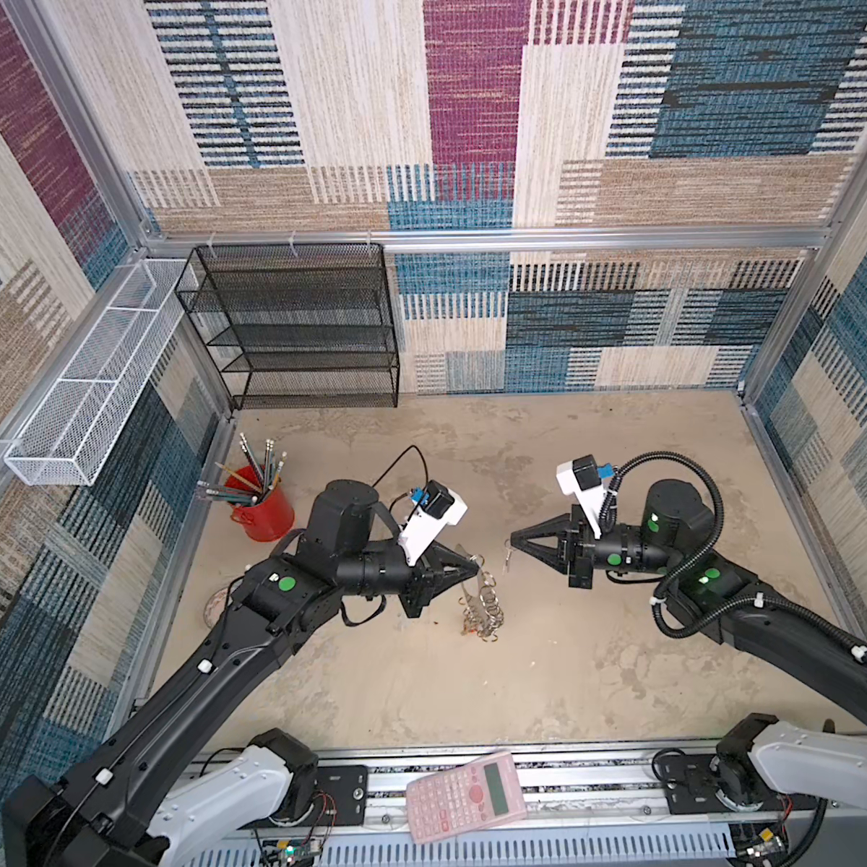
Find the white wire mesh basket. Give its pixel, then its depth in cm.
(62, 439), 71.3 cm
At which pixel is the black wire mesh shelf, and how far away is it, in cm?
(313, 325), 111.5 cm
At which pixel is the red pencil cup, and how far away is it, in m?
(263, 506), 0.919 m
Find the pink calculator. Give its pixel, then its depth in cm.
(485, 793), 73.9 cm
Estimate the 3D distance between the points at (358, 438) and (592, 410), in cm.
51.3
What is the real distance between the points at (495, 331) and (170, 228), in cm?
61.9
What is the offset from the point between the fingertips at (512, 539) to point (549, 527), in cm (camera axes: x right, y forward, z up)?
4.4, -2.0, 1.8
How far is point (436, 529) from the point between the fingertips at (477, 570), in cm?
10.6
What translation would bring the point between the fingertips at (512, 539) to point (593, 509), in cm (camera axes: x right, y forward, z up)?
9.3, -4.5, 4.2
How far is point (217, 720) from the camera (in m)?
0.459
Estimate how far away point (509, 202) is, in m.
0.928
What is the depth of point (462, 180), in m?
0.890
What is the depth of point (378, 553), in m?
0.615
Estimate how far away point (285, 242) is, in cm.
93.3
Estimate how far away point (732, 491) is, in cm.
106.4
